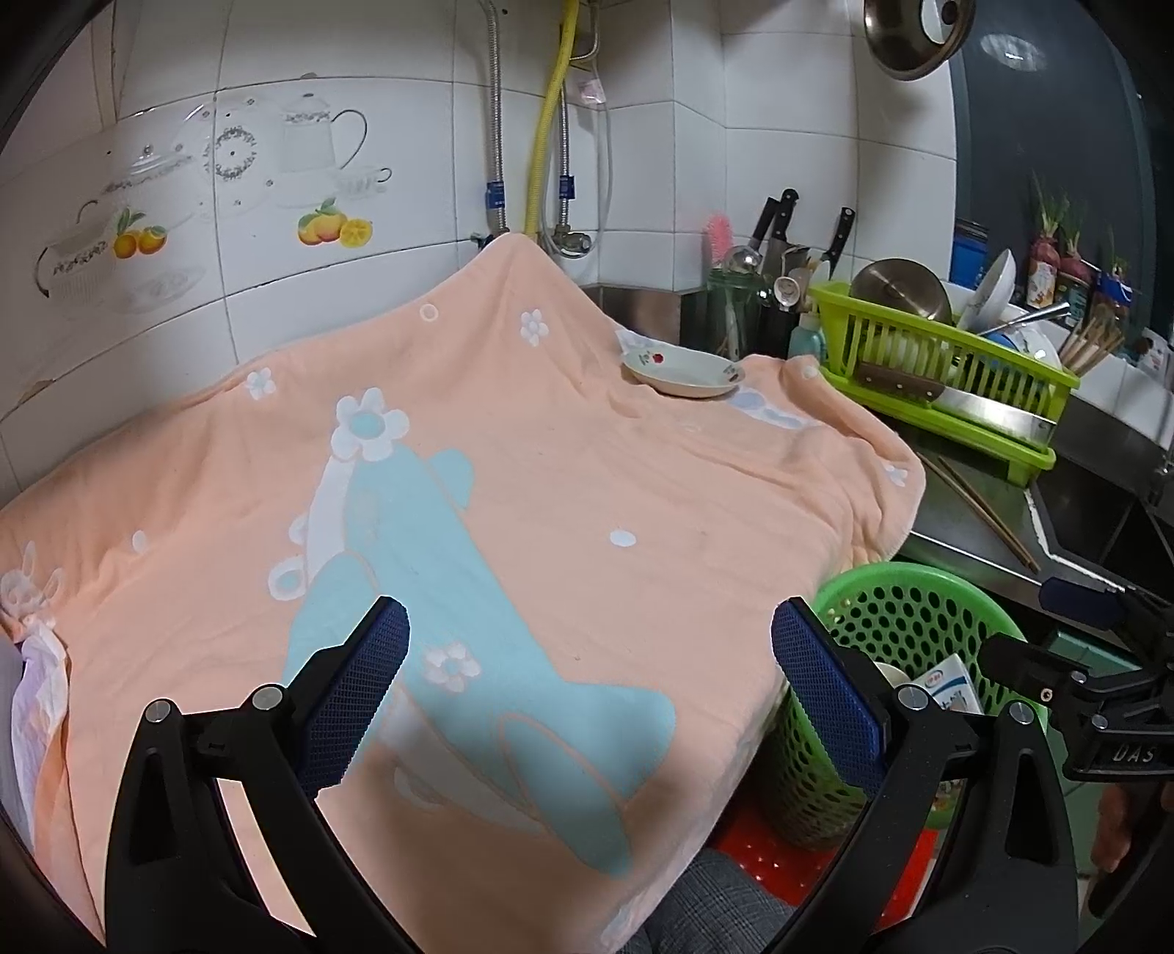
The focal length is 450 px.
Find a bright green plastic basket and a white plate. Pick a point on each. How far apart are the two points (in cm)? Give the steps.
Bright green plastic basket: pixel (910, 614), depth ≈ 37.3 cm
White plate: pixel (674, 362), depth ≈ 70.8 cm
Gap across the image ≈ 38.4 cm
Depth gap = 70.8 − 37.3 = 33.5 cm
Straight-line distance = √(gap across the image² + depth gap²) = √(38.4² + 33.5²) = 51.0 cm
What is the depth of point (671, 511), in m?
0.394
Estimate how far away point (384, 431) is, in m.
0.506
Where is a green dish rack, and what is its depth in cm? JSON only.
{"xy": [870, 332], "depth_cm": 49.3}
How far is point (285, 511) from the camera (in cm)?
39.0
